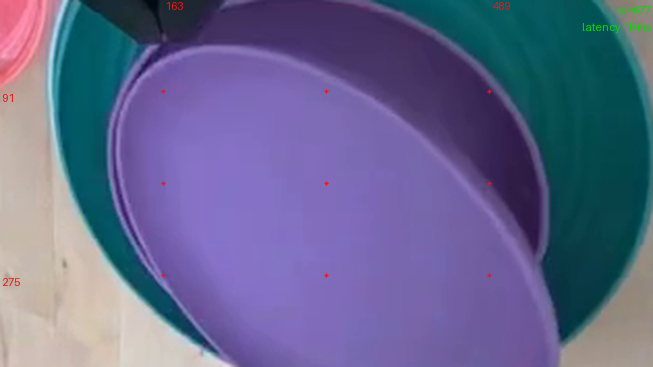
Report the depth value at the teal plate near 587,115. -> 10.5 inches.
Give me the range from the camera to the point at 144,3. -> 3.3 inches.
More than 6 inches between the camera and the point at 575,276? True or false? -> True.
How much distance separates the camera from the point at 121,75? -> 11.6 inches.
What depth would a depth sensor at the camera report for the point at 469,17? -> 10.4 inches.
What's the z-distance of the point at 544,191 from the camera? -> 10.6 inches.
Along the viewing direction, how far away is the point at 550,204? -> 11.5 inches.
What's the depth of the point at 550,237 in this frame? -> 11.7 inches.
